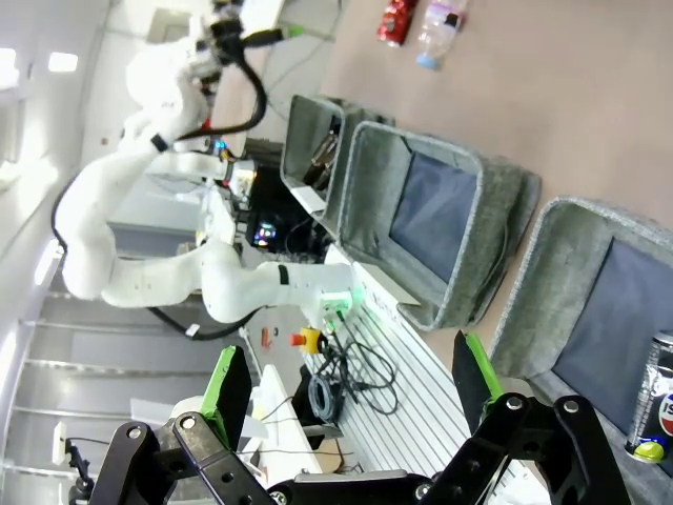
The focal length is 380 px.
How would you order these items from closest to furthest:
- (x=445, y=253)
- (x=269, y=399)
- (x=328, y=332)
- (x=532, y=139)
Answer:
(x=532, y=139)
(x=445, y=253)
(x=328, y=332)
(x=269, y=399)

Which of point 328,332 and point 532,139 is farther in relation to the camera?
point 328,332

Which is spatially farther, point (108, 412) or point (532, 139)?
point (108, 412)

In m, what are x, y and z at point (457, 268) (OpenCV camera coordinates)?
(0.133, 0.010, 0.410)

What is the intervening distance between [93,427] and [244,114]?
2.796 meters

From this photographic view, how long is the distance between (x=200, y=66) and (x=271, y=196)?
1516mm

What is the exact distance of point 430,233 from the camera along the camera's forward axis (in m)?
0.575

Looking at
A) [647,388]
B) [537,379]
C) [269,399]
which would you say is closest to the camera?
[647,388]

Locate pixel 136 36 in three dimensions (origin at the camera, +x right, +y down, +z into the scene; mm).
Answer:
(-2944, -3278, 4415)

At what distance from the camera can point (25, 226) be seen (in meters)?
3.031

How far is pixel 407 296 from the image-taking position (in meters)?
0.549

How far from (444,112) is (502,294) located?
12.12 inches

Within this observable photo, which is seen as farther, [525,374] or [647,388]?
[525,374]

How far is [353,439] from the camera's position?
96.7cm

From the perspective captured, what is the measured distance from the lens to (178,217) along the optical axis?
205.31 inches

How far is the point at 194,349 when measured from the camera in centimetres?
392.6

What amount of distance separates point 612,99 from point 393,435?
79.6cm

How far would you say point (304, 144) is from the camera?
2.963ft

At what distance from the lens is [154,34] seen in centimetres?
452.4

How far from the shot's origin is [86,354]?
314.1 centimetres

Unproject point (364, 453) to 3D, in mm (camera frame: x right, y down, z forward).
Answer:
(72, 510, 922)

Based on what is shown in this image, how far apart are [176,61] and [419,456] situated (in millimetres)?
926

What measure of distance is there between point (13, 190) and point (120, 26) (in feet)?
10.402
